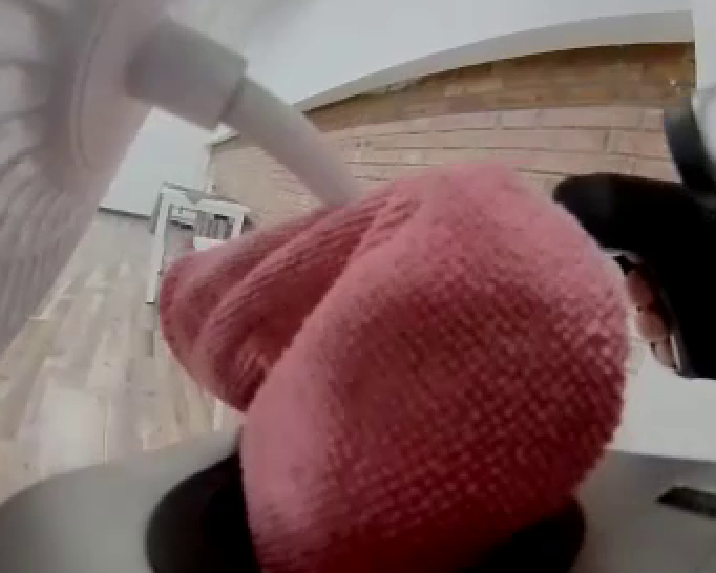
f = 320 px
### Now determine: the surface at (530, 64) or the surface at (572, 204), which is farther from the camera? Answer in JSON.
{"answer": "surface at (530, 64)"}

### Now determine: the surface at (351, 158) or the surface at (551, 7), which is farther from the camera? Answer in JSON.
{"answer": "surface at (351, 158)"}

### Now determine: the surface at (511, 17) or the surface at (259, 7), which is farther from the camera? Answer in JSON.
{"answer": "surface at (259, 7)"}

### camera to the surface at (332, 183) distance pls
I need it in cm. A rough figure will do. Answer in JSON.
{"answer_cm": 8}

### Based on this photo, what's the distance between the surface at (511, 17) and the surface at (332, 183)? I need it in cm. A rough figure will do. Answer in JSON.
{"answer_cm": 85}

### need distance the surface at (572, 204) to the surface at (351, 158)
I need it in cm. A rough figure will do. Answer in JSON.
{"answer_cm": 129}

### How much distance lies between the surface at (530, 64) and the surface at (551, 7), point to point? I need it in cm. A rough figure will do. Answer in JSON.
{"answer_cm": 18}

